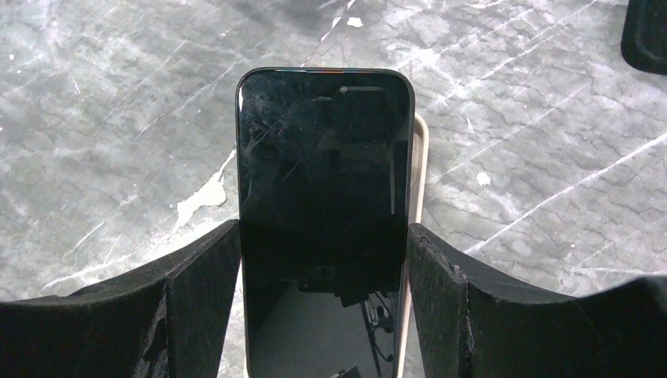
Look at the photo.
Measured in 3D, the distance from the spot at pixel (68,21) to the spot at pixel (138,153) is 0.097 m.
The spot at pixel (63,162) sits 0.196 m from the camera.
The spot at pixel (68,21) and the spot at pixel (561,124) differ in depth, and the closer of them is the spot at pixel (561,124).
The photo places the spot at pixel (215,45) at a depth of 0.198 m.
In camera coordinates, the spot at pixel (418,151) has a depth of 0.183 m.
